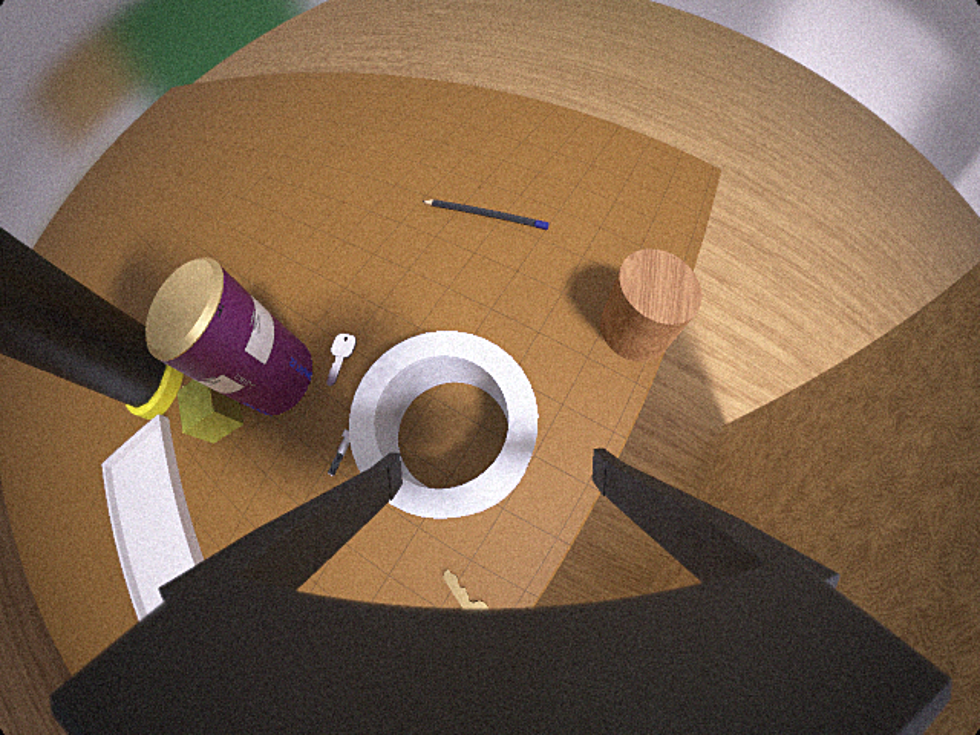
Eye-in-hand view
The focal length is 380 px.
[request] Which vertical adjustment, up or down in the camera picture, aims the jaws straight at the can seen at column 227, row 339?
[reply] To face the can seen at column 227, row 339 head-on, the arm should shift in its camera frame up.
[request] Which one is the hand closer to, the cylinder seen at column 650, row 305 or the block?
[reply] Measured against the cylinder seen at column 650, row 305 and the block, the gripper tips sit closer to the cylinder.
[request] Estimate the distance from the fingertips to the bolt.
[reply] From the fingertips, the distance to the bolt comes to 0.133 m.
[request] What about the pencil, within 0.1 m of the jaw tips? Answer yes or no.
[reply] no
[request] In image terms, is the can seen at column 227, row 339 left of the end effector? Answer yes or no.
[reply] yes
